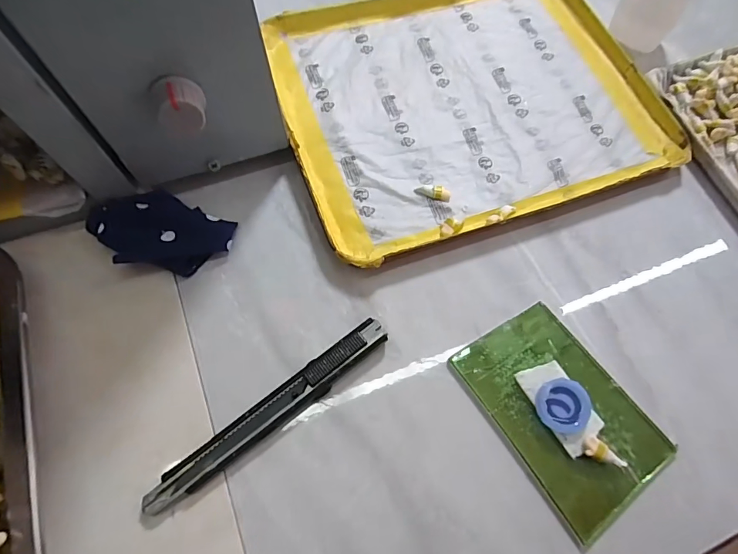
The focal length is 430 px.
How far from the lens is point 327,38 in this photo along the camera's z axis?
31.8cm

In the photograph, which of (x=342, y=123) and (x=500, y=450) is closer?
(x=500, y=450)

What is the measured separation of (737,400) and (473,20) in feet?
1.006

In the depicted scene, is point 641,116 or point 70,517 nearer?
point 70,517

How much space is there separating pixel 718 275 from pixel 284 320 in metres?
0.256

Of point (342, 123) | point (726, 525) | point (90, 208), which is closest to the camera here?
point (726, 525)

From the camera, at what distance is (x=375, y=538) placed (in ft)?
0.650

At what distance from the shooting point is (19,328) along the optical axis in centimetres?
22.0

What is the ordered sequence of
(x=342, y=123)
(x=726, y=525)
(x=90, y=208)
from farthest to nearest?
(x=342, y=123) → (x=90, y=208) → (x=726, y=525)

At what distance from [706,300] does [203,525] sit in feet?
0.970

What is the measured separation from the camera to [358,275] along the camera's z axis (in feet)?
0.818

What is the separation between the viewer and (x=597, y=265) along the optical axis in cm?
25.1

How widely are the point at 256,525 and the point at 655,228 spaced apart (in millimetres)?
282

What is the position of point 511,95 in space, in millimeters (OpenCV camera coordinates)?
(101, -127, 299)

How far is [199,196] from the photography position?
0.267 metres

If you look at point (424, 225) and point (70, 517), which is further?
point (424, 225)

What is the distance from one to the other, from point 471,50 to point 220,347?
0.876 ft

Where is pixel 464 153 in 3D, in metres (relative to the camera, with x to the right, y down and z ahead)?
(0.064, -0.081, 0.281)

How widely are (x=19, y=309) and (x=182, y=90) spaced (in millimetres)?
134

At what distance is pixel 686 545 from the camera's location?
7.53 inches

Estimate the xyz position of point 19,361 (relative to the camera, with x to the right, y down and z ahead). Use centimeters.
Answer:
(-16.2, 4.0, 21.3)

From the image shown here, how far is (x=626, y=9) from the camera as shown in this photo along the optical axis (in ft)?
1.010

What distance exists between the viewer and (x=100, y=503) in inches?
8.01
